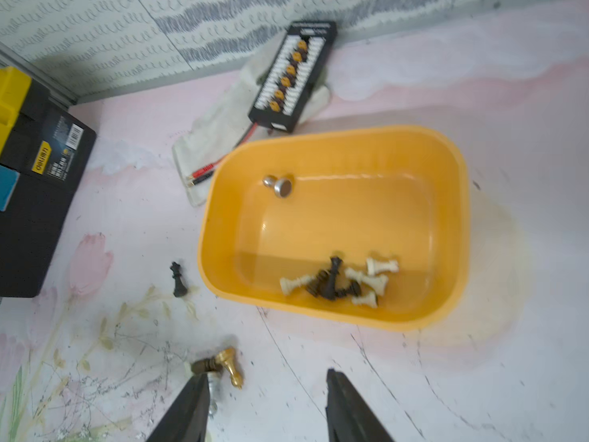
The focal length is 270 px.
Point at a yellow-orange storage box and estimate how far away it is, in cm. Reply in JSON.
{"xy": [212, 249], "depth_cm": 30.8}
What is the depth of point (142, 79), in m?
0.565
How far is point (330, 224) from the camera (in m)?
0.305
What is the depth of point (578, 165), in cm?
23.1
